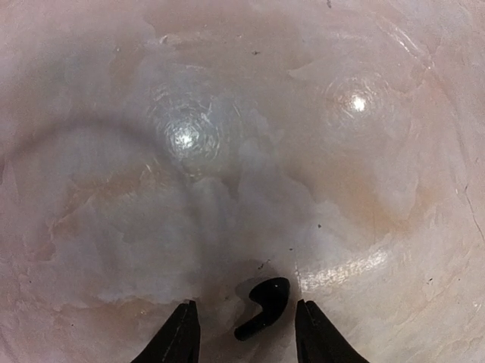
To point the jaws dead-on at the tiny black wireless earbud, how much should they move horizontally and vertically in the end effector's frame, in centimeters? right: 0.9, up: 0.4
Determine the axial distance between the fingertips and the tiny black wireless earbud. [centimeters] 0.7
